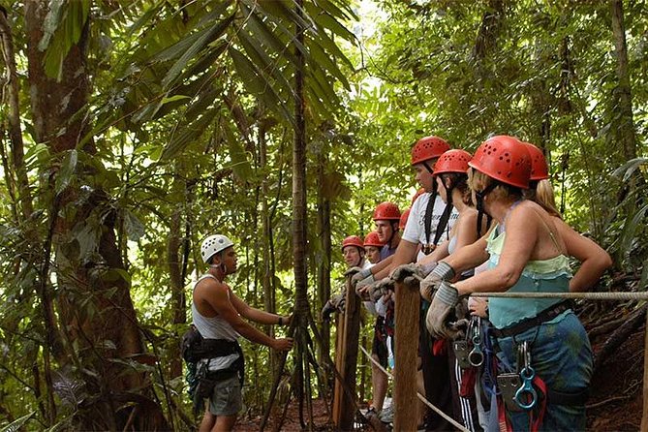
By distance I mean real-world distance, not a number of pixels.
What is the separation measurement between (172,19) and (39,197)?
1.25 m

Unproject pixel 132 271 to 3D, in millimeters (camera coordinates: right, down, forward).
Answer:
(-1824, 530, 6836)

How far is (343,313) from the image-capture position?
17.7ft

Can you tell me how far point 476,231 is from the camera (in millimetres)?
3537

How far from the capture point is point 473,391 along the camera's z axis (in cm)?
326

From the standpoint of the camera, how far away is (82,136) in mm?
4363

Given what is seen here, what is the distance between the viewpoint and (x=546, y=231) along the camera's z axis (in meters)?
2.48

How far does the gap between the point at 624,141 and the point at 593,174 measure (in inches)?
53.0

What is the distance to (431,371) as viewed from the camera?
4129mm

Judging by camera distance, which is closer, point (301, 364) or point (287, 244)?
point (301, 364)

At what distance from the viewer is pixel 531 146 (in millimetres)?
3260

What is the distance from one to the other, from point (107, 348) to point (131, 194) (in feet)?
3.17

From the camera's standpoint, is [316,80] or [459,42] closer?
[316,80]

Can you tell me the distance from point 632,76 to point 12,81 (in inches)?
173

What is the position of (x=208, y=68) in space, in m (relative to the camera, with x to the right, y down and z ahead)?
(-0.41, -0.52, 2.55)

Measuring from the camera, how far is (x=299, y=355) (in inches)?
178

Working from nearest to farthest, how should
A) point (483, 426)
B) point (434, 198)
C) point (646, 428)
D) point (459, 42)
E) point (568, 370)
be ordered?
point (646, 428) → point (568, 370) → point (483, 426) → point (434, 198) → point (459, 42)

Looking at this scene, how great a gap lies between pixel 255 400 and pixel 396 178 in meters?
2.95

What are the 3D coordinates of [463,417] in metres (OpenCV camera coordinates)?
(0.70, 1.01, 3.59)

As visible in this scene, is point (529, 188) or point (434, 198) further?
point (434, 198)

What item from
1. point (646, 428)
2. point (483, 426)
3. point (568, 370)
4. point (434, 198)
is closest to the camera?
point (646, 428)

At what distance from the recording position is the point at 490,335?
8.77 feet

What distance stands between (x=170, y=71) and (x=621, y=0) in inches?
152
